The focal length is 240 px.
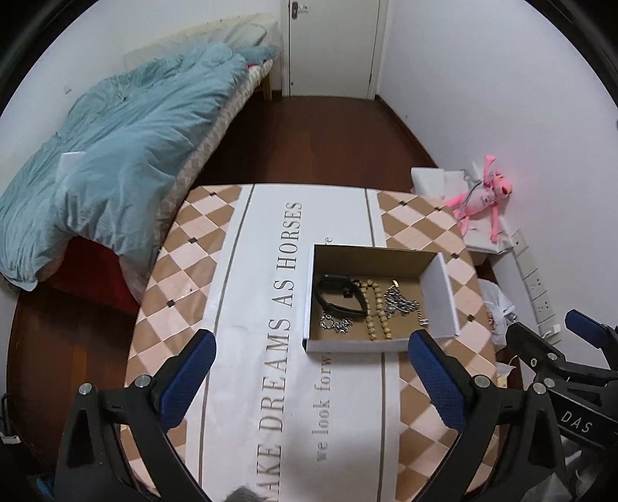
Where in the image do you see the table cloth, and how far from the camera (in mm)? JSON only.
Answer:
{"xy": [270, 386], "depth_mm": 263}

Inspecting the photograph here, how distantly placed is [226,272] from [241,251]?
43mm

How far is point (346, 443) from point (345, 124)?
1.88 metres

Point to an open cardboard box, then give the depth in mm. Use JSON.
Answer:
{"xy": [440, 297], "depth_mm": 280}

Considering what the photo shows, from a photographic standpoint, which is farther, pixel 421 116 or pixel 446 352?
pixel 421 116

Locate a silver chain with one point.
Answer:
(403, 305)

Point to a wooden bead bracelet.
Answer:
(375, 310)

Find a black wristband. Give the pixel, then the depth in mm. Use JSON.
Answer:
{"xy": [340, 295], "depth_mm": 331}

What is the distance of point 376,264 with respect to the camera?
1.056ft

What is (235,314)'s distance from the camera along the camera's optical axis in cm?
31.3

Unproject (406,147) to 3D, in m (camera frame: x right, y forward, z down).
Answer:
(0.694, 1.455, -0.824)

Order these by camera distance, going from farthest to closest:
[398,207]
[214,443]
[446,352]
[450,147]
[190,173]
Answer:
[450,147] → [190,173] → [398,207] → [446,352] → [214,443]

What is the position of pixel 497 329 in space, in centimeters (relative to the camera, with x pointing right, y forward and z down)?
(61.5, 57.3, 22.1)

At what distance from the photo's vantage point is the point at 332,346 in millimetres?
248

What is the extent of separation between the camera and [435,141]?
115.9 centimetres

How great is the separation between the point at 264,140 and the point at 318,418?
157.1cm

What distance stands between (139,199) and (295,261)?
1.005 feet

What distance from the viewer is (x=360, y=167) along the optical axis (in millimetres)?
1267

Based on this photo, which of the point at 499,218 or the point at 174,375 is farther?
the point at 499,218

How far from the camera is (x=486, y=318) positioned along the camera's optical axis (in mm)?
310

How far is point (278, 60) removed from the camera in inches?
62.82

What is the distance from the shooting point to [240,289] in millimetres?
334

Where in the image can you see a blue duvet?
[116, 154]
